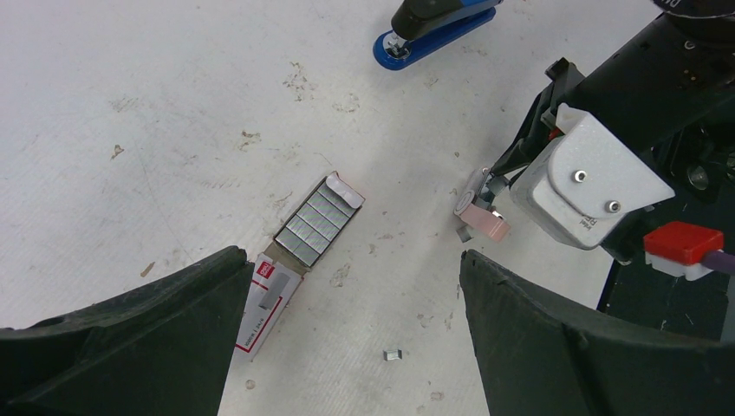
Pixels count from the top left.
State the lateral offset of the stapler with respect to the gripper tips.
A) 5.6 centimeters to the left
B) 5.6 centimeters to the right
B
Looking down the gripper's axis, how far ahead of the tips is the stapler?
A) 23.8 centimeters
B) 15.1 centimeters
A
